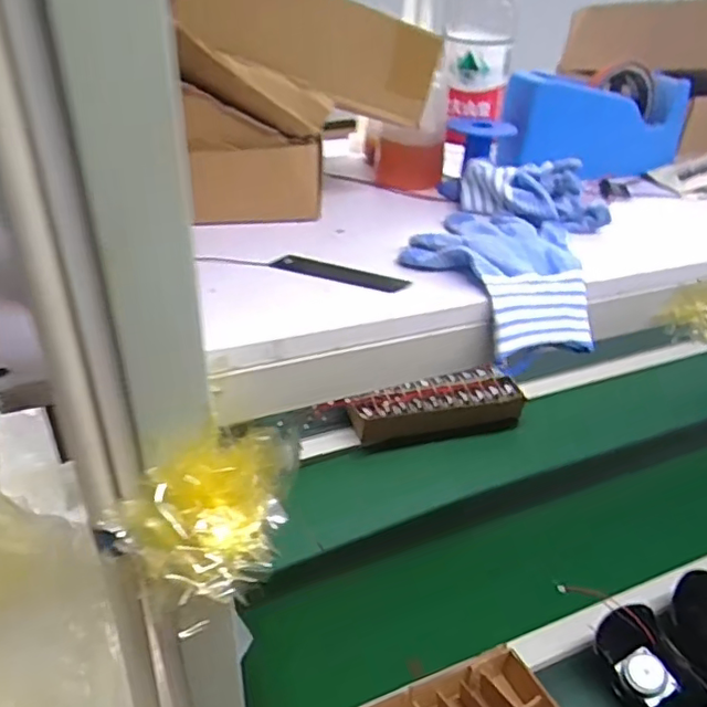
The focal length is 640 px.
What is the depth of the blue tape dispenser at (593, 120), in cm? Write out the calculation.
Edges: (502, 116), (687, 119)
Physical span ≈ 19.3 cm
Span in pixels = √((687 - 502)² + (119 - 116)²) = 185 px
Depth = focal length · physical span / span in pixels = 640 · 19.3 / 185 = 66.8 cm
